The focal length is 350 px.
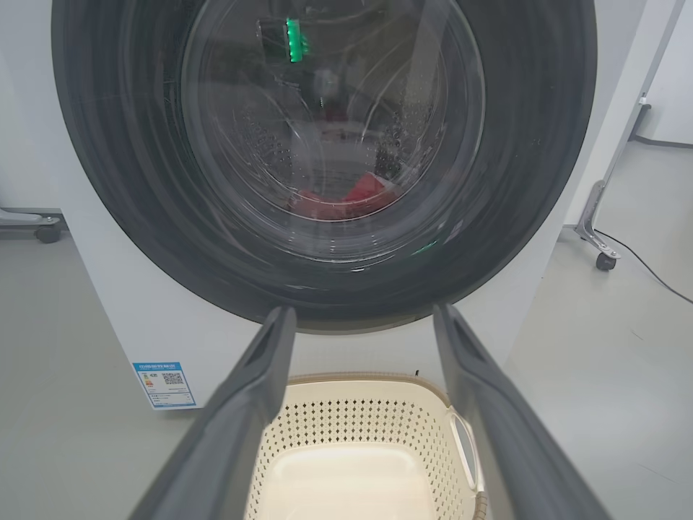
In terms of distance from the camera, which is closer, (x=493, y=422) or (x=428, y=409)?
(x=493, y=422)

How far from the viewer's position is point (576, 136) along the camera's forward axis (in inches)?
13.23

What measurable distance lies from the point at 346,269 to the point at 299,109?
0.188 metres

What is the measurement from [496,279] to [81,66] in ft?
1.615

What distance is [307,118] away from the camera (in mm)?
397

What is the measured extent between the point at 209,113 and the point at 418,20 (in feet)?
0.740

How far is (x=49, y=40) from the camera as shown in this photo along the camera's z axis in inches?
11.07

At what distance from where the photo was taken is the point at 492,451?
65 mm

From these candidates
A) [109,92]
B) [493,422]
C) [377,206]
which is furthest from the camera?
[377,206]

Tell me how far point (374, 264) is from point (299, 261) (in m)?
0.090

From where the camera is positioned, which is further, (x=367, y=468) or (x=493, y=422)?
(x=367, y=468)

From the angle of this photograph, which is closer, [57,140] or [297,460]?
[57,140]

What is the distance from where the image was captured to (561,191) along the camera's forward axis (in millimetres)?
363

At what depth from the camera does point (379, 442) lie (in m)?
0.504

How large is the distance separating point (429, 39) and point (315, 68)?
0.382ft

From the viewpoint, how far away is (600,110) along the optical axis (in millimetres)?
366

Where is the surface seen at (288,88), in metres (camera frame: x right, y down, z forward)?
(-0.061, -0.181, 0.379)

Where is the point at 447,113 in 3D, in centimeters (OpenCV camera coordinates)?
(10.9, -15.8, 38.2)

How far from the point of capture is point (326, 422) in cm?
50.1

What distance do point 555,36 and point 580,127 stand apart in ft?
0.284

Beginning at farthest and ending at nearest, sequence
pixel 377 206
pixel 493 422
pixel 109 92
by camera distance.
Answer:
pixel 377 206 → pixel 109 92 → pixel 493 422

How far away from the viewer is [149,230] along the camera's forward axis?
14.57 inches

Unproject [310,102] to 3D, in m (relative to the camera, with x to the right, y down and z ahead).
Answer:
(-0.039, -0.170, 0.389)
